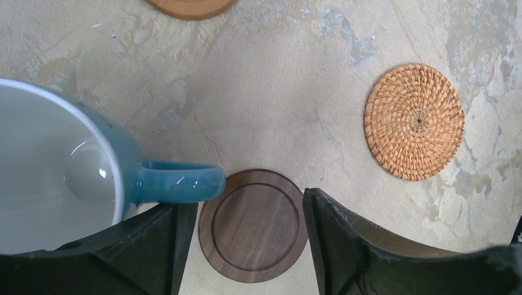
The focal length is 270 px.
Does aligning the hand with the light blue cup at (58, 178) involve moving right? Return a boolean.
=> false
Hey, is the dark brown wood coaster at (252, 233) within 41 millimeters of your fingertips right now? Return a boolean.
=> false
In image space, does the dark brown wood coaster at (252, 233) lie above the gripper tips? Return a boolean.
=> False.
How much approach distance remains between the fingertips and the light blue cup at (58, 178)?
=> Roughly 20 millimeters ahead of the tips.
